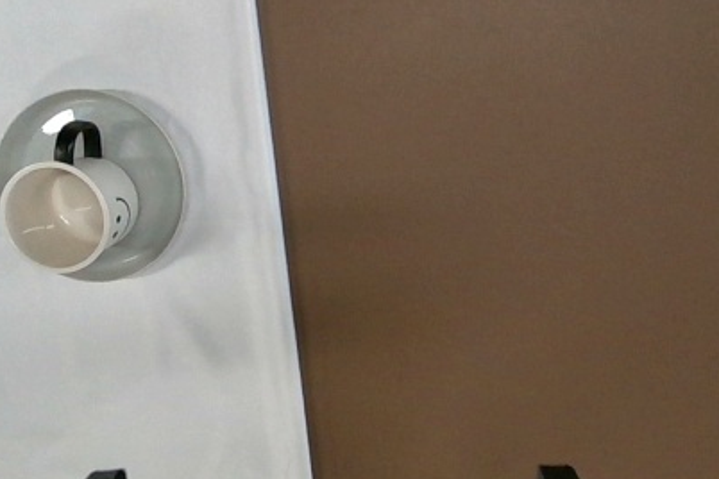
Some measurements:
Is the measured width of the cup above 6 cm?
Yep.
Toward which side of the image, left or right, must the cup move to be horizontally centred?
right
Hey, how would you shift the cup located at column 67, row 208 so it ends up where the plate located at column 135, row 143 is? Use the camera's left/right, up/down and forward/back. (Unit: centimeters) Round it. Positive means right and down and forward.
[+5, -6, +2]
